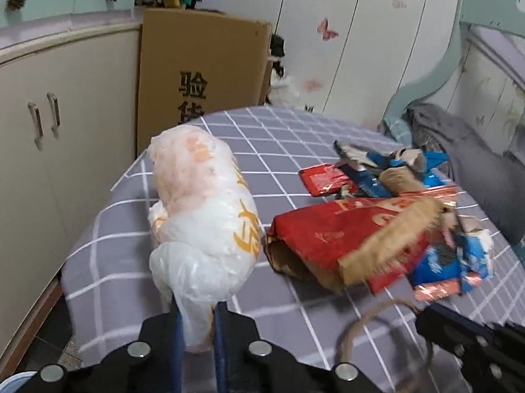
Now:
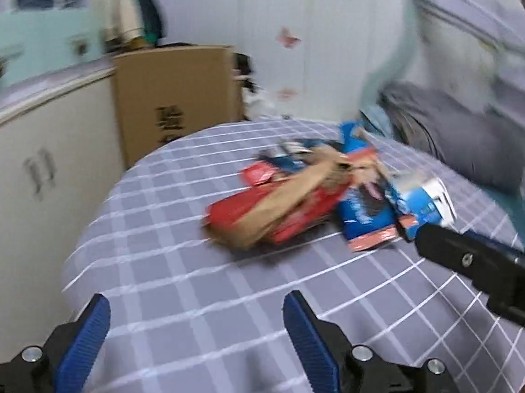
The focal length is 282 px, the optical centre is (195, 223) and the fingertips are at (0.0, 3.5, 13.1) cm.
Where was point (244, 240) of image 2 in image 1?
[336, 282]
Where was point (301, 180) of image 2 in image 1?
[408, 220]
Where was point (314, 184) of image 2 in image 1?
[422, 228]
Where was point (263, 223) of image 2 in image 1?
[369, 269]
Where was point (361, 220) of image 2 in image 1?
[432, 267]
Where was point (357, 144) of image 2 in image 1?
[436, 178]
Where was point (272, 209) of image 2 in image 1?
[379, 252]
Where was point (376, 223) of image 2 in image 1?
[443, 274]
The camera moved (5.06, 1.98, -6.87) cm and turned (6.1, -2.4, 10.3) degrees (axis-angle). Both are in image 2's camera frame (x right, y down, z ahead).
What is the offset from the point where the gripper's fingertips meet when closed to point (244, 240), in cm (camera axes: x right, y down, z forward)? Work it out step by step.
Same point in image 1: (336, 282)
Lens distortion: too large to triangulate
Estimated depth ≈ 19.4 cm
Right of the camera = (x − centre x) × depth / focal length = (244 − 195) × 19.4 / 282 = 3.4 cm
Down from the camera = (y − centre y) × depth / focal length = (240 − 223) × 19.4 / 282 = 1.2 cm
Offset = (right, down, depth) − fingertips = (3.4, 1.2, 19.4) − (0.0, 3.5, 13.1) = (3.4, -2.3, 6.3) cm
Would closing now pinch that exact spot? no
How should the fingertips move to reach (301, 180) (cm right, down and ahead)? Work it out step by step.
Same point in image 1: (408, 220)
Lens distortion: too large to triangulate
Estimated depth ≈ 19.5 cm
Right of the camera ≈ 7.8 cm
Down from the camera ≈ -3.2 cm
Offset = (right, down, depth) − fingertips = (7.8, -3.2, 19.5) − (0.0, 3.5, 13.1) = (7.8, -6.7, 6.4) cm
Would closing now pinch that exact spot? no
